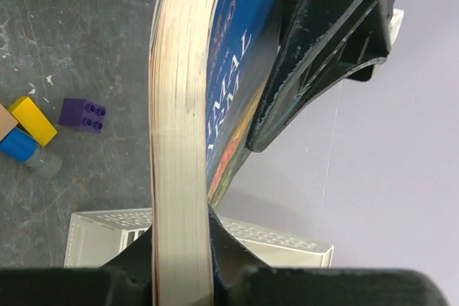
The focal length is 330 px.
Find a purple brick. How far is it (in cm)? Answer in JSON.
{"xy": [81, 112], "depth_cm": 36.1}
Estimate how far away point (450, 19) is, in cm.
47.8
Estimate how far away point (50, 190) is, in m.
0.385
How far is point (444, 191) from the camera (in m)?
0.492
